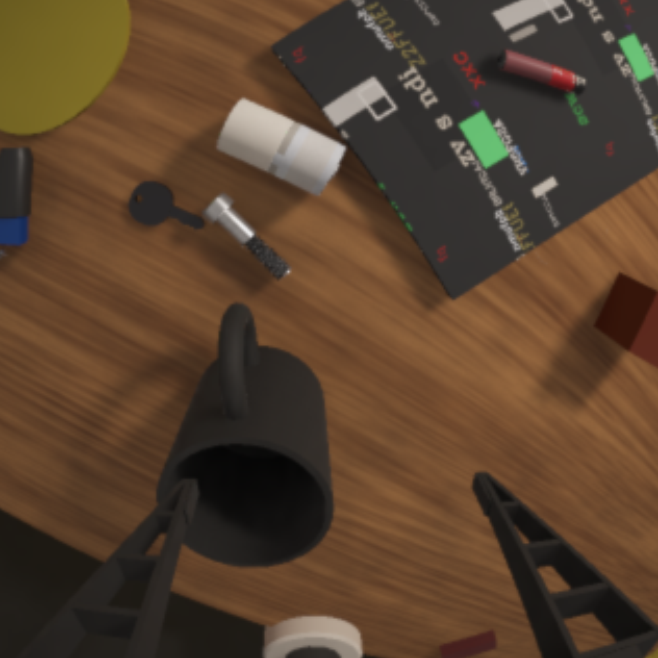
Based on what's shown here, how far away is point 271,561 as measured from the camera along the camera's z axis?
0.180 metres

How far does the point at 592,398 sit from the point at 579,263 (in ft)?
0.305

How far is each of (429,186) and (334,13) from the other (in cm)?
9.3

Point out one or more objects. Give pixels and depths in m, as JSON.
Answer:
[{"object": "book", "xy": [486, 123], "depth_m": 0.193}, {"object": "mug", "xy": [246, 482], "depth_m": 0.234}, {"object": "cube", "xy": [642, 321], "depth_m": 0.203}, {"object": "key", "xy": [159, 207], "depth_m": 0.204}, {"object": "bolt", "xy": [244, 234], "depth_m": 0.203}, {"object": "plug", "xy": [11, 196], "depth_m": 0.181}]

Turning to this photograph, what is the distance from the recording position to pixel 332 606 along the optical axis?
0.320 meters

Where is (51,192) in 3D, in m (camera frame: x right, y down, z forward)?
(-0.141, -0.077, 0.198)

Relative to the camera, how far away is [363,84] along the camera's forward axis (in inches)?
7.27

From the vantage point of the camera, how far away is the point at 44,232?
8.06 inches

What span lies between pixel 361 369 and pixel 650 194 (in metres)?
0.206

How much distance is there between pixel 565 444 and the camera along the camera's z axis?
0.272 m

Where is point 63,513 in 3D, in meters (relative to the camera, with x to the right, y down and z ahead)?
(-0.197, 0.131, 0.272)

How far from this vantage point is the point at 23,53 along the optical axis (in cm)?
16.6

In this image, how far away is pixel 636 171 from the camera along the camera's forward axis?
0.201 m

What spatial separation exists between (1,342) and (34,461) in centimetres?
9.0

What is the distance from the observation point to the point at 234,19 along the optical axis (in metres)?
0.177
